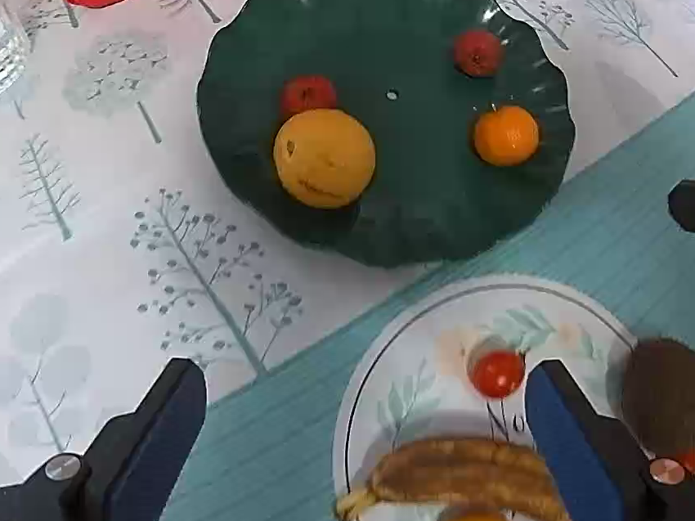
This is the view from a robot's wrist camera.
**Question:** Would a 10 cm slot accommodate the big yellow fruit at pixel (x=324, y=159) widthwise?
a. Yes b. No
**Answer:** a. Yes

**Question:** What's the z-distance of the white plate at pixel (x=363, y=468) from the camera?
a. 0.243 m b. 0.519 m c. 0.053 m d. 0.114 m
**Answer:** a. 0.243 m

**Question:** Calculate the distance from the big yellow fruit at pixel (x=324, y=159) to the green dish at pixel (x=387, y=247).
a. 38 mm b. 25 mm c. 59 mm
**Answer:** c. 59 mm

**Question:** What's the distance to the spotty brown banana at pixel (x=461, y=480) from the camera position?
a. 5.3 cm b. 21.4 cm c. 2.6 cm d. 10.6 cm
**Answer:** b. 21.4 cm

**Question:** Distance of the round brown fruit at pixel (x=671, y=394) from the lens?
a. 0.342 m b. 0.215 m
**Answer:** b. 0.215 m

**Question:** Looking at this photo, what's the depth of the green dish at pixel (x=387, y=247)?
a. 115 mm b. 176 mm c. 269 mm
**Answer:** c. 269 mm

